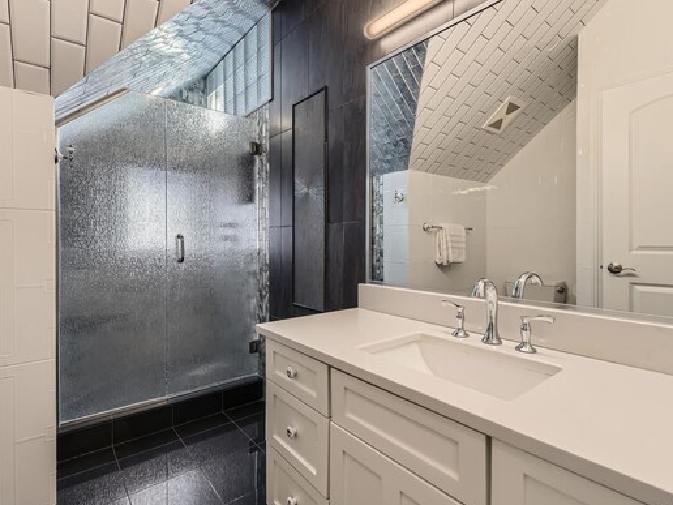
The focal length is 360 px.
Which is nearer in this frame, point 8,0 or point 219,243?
point 8,0

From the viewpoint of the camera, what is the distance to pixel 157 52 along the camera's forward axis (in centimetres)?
211

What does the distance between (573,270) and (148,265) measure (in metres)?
1.94

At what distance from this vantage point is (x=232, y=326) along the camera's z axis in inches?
90.8

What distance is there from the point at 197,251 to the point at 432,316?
4.83 ft

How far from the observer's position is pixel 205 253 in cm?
217

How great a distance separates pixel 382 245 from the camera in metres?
1.59

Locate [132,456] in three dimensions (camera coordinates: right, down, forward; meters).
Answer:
(-1.00, 0.99, 1.71)

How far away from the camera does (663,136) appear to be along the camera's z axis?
2.95 ft

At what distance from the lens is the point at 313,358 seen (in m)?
1.02

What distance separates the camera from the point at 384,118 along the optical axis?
158 cm

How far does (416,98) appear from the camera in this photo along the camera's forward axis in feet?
4.88

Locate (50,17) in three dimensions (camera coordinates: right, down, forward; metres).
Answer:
(-0.84, -0.68, 0.98)

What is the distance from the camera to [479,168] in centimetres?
126

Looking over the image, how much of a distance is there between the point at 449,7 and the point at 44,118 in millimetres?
1553

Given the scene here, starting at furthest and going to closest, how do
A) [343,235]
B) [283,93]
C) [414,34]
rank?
[283,93] > [343,235] > [414,34]

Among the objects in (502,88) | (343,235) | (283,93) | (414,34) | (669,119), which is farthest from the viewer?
(283,93)

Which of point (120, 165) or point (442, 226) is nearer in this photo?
point (442, 226)

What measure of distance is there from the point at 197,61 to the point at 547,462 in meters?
3.22

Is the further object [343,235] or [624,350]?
[343,235]

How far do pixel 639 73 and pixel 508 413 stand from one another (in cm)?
91

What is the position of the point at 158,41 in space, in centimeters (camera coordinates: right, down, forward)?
(-102, -121, 195)

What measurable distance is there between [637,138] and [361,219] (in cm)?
99
